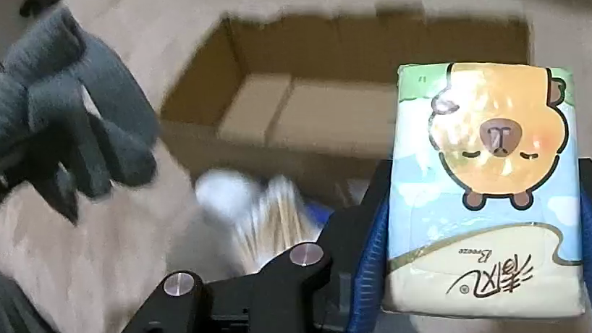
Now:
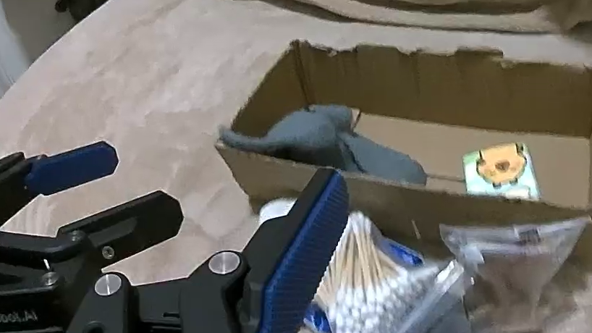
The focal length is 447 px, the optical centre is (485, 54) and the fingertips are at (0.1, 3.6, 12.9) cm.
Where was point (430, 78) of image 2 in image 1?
[355, 41]
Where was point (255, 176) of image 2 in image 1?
[190, 152]
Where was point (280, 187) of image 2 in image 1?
[213, 161]
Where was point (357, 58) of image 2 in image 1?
[285, 28]
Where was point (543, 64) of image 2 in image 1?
[465, 18]
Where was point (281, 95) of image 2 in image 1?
[215, 70]
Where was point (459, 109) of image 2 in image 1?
[388, 69]
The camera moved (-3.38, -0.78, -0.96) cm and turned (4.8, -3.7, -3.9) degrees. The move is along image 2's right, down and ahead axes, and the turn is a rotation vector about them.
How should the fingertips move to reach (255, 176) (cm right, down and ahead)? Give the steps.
In image 1: (190, 152)
Lens distortion: too large to triangulate
Estimated depth ≈ 26.5 cm
Right of the camera ≈ -15.5 cm
Down from the camera ≈ 8.2 cm
Offset = (right, down, depth) - fingertips = (-15.5, 8.2, 26.5) - (0.1, 3.6, 12.9) = (-15.6, 4.6, 13.6) cm
Between the fingers? no
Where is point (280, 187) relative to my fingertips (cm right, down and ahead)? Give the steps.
In image 1: (213, 161)
Lens distortion: too large to triangulate
Estimated depth ≈ 26.5 cm
Right of the camera ≈ -13.6 cm
Down from the camera ≈ 8.9 cm
Offset = (right, down, depth) - fingertips = (-13.6, 8.9, 26.5) - (0.1, 3.6, 12.9) = (-13.7, 5.3, 13.6) cm
Between the fingers? no
